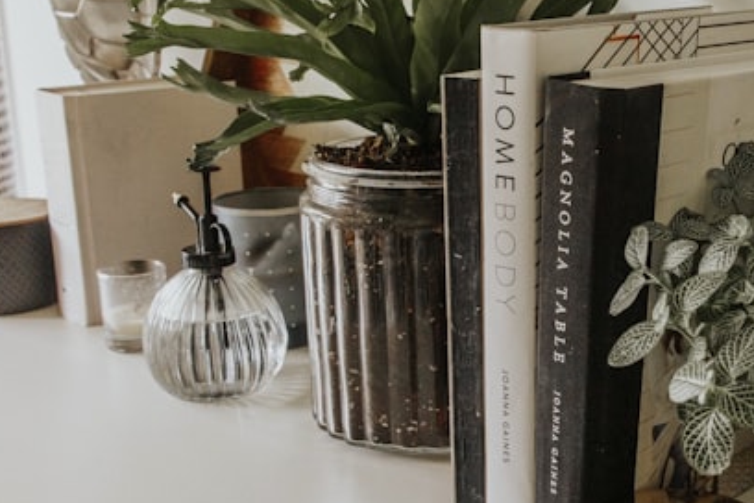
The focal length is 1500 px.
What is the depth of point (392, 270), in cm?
85.4
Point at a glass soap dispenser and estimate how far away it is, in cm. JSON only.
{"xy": [213, 318], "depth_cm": 94.8}
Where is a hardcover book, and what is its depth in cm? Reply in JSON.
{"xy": [522, 208], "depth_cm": 74.0}
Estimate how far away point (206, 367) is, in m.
0.953
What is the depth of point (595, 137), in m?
0.698
